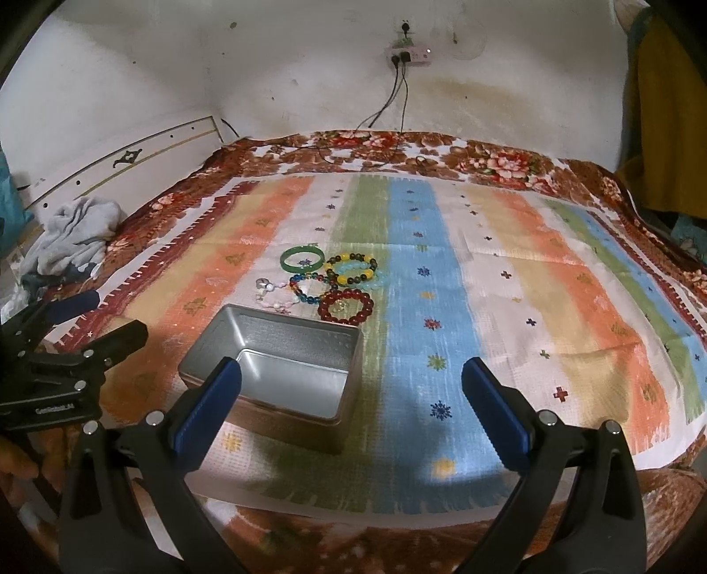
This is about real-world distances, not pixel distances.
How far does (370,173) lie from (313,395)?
0.727 metres

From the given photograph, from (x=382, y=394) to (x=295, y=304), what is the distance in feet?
0.570

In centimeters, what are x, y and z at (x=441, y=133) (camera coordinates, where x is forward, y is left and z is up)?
(101.0, -38.3, 66.7)

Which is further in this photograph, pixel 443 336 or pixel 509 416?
pixel 443 336

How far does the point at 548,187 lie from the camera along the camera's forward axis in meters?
0.786

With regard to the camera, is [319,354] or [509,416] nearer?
[509,416]

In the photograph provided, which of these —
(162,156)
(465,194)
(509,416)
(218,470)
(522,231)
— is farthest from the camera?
(162,156)

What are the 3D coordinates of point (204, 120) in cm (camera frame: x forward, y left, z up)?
(99.9, 73.2, 81.0)

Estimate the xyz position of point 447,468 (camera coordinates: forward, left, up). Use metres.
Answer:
(0.182, -0.080, -0.156)

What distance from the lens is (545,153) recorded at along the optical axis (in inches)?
36.16

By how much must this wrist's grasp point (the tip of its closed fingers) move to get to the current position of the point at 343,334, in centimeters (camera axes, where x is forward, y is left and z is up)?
(10.4, 1.0, -0.6)

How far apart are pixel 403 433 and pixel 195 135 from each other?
1.359 m

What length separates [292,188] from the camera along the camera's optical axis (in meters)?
0.715

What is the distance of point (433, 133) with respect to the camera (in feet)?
3.237

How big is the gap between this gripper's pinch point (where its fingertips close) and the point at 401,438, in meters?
0.135

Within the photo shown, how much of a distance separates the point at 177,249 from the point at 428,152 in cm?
91.9

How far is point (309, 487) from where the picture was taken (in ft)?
0.583

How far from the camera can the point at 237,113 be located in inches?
42.92

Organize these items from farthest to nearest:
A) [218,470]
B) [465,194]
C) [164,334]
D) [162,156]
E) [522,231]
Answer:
[162,156] → [465,194] → [522,231] → [164,334] → [218,470]

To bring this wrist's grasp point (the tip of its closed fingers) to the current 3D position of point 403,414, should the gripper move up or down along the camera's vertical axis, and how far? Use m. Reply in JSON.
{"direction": "down", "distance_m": 0.084}

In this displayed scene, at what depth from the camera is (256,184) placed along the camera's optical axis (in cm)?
77.5

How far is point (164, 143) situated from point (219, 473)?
1.184m

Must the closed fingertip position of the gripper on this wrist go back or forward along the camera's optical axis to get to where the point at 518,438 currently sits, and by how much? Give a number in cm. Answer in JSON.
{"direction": "back", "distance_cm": 6.9}

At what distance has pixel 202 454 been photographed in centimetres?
6.7

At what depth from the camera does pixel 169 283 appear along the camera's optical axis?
15.36 inches

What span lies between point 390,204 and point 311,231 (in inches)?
8.25

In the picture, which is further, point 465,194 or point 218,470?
point 465,194
